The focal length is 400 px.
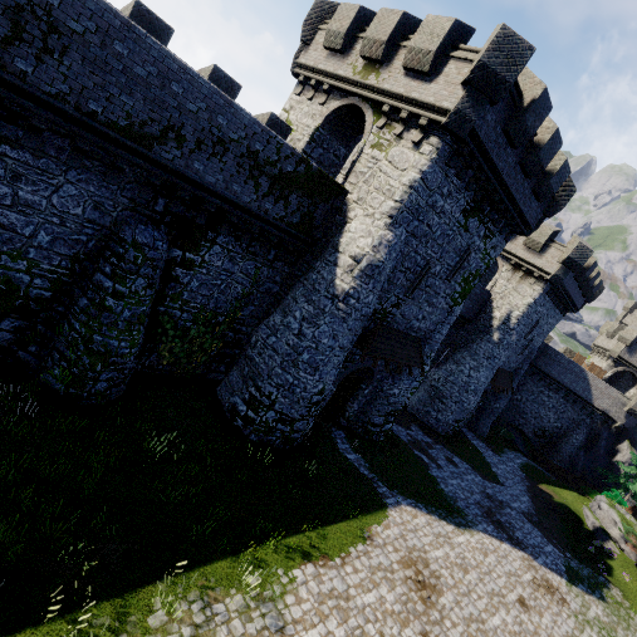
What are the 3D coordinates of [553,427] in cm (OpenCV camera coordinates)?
(2547, 1182, 4357)

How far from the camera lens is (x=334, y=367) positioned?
54.2 ft

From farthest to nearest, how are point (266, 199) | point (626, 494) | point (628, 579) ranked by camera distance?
1. point (626, 494)
2. point (628, 579)
3. point (266, 199)

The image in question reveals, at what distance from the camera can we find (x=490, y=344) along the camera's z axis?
30780mm

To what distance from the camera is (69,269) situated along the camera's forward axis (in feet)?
40.1

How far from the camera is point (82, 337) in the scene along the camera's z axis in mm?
12136

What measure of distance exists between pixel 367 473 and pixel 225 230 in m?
13.1

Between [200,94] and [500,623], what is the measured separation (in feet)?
67.2

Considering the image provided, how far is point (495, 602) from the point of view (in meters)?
15.8

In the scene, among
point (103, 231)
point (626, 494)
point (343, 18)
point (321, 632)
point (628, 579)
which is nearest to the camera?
point (321, 632)

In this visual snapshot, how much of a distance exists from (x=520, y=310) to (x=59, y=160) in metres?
29.6

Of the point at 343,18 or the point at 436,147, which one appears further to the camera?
the point at 343,18

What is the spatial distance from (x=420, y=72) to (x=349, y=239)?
6469mm

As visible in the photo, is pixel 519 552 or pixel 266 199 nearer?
pixel 266 199

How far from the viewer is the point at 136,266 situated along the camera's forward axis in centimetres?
1235

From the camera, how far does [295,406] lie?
16.4 metres

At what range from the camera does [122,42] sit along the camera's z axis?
9.50 metres

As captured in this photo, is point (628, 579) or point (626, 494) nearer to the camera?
point (628, 579)

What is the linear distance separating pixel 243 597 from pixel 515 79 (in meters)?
17.0

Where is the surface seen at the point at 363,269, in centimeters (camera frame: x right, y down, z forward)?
(170, -184, 1505)

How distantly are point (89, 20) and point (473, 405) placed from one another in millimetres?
31343

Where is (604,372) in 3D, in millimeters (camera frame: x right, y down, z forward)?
(31984, 6014, 44882)

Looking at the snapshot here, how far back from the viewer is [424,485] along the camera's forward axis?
21.9 meters
